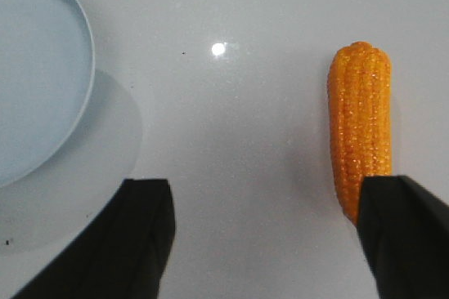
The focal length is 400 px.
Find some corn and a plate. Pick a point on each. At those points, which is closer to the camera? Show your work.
Corn: at (360, 68), depth ~ 29.5 cm
Plate: at (45, 43), depth ~ 38.6 cm
Compare the depths: 29.5 < 38.6
Closer: corn
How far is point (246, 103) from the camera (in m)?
0.34
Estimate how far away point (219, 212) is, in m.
0.31
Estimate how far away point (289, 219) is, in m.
0.30
